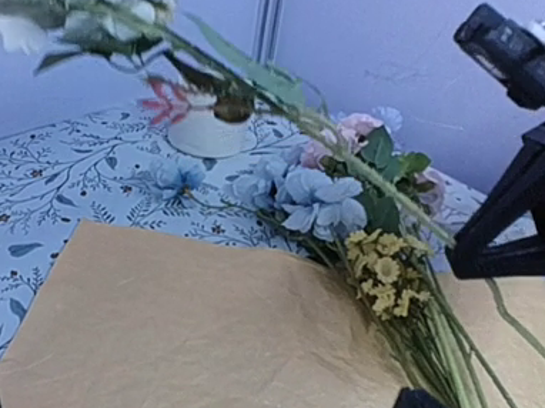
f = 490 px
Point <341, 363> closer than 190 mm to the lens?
No

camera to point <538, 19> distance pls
Approx. 585 mm

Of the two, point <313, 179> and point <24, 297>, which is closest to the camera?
Point <24, 297>

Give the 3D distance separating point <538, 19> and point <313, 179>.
Approx. 435 mm

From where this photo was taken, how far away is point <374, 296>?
Approx. 395 mm

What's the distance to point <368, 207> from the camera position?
Approx. 460 mm

